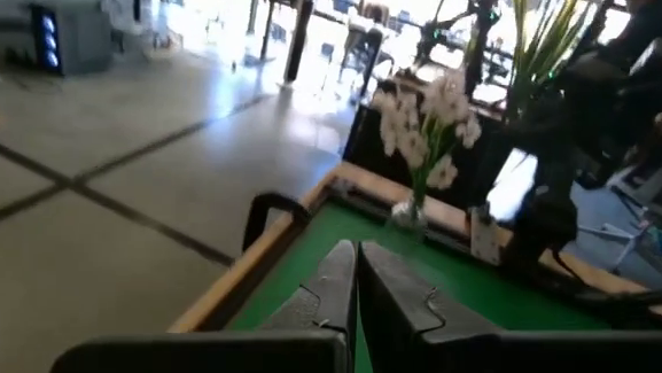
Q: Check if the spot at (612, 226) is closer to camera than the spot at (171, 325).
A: no
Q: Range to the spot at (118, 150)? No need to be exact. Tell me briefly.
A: The camera is 2.2 m from the spot at (118, 150).
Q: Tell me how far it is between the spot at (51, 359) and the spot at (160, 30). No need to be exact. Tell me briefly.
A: It's about 4.1 m.
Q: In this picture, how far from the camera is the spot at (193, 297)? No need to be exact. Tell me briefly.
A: Close to 1.4 m.
